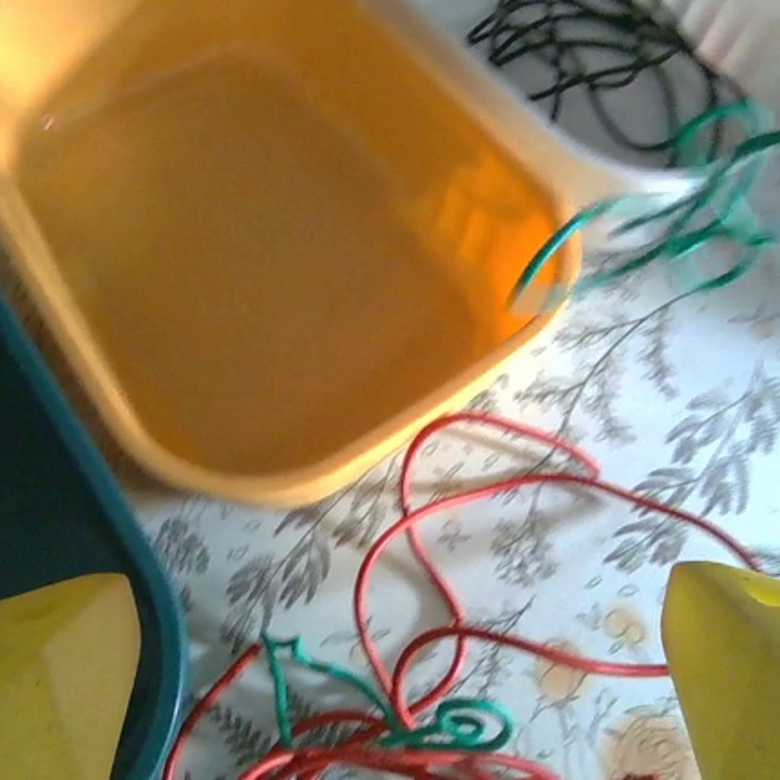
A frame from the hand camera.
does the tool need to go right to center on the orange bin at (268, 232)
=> no
